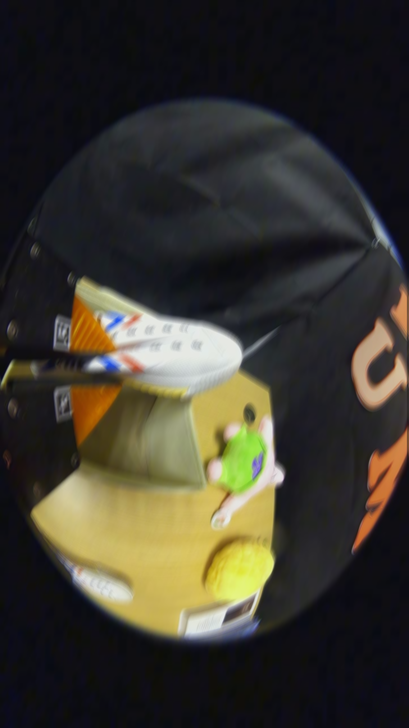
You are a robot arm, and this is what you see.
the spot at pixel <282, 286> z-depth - 689 millimeters
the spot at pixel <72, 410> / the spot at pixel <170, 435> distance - 177 millimeters
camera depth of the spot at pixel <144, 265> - 674 millimeters
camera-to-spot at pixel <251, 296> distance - 766 millimeters
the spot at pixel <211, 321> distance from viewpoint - 877 millimeters
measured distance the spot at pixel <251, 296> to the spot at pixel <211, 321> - 251 millimeters
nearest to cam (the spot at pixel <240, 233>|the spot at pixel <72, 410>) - the spot at pixel <72, 410>
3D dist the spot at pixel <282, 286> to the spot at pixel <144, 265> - 694 millimeters
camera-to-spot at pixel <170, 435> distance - 233 millimeters
